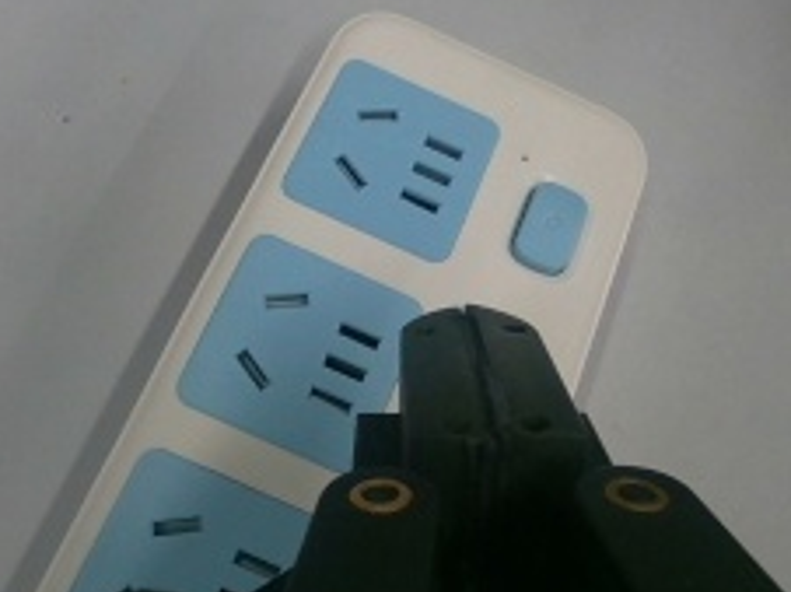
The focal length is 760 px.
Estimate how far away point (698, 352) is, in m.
0.178
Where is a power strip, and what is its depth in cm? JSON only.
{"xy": [449, 183], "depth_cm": 14.8}
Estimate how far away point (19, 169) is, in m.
0.167
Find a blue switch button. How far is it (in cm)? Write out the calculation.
Position in the image: (554, 215)
Opposite edges: (523, 218), (579, 240)
Span in the image = √((579 − 523)² + (240 − 218)²) = 60 px
Actual span ≈ 1.2 cm
Depth = focal length × actual span / span in the image = 760 × 1.2 / 60 = 15.2 cm
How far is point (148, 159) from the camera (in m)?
0.172
